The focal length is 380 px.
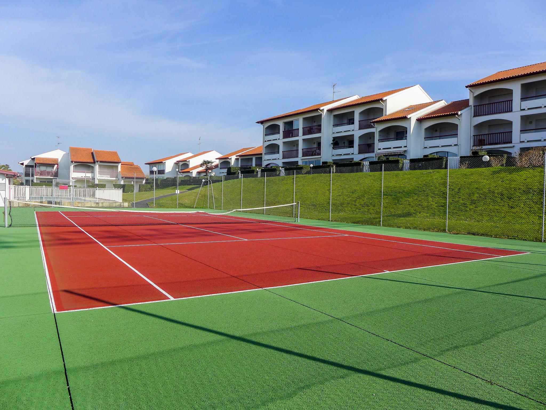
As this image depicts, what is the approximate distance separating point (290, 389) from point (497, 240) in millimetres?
14088

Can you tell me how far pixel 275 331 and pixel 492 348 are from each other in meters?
2.30

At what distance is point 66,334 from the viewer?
4.22 m

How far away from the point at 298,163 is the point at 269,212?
1948cm

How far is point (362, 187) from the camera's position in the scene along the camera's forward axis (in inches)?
1021

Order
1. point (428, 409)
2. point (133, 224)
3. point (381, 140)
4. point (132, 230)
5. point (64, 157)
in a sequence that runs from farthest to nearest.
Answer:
point (64, 157), point (381, 140), point (133, 224), point (132, 230), point (428, 409)

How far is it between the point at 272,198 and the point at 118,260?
21.8 metres

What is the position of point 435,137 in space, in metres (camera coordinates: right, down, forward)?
(14.67, -6.07, 34.56)

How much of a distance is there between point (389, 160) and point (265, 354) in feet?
90.6

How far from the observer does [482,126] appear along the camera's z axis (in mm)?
33062

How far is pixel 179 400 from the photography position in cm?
292

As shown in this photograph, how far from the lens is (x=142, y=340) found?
4094mm

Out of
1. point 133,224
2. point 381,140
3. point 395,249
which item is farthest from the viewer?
point 381,140

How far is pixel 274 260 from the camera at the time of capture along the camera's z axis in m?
9.24

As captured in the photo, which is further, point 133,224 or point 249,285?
point 133,224

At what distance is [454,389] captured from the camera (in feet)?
10.4

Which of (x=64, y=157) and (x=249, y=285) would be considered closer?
(x=249, y=285)

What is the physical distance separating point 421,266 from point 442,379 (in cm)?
569

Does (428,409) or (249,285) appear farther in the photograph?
(249,285)

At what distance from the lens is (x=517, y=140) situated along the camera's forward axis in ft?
98.2

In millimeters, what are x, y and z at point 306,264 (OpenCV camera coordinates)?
(763, 1365, 8742)

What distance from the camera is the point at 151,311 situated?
5094 mm

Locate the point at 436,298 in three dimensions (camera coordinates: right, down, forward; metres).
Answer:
(2.54, 1.45, 5.97)
